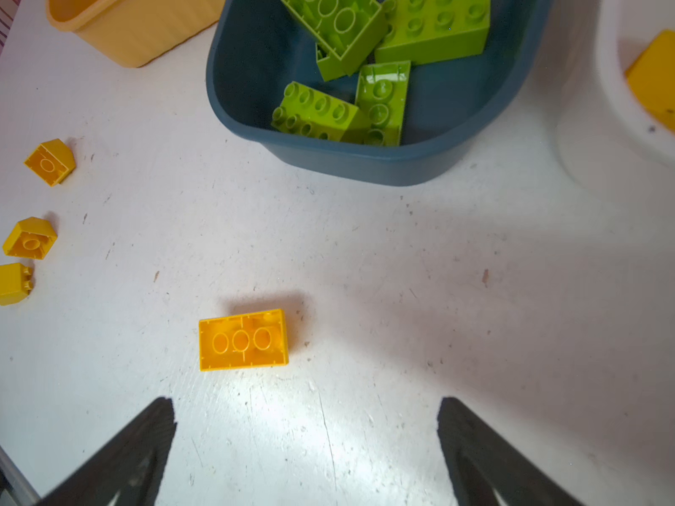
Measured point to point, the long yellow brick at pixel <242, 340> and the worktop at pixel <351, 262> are 8.5 centimetres apart.
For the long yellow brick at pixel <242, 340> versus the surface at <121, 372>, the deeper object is the surface at <121, 372>.
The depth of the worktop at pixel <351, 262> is 19.0 centimetres.
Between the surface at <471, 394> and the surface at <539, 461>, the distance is 3.7 centimetres.
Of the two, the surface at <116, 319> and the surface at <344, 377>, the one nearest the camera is the surface at <344, 377>.
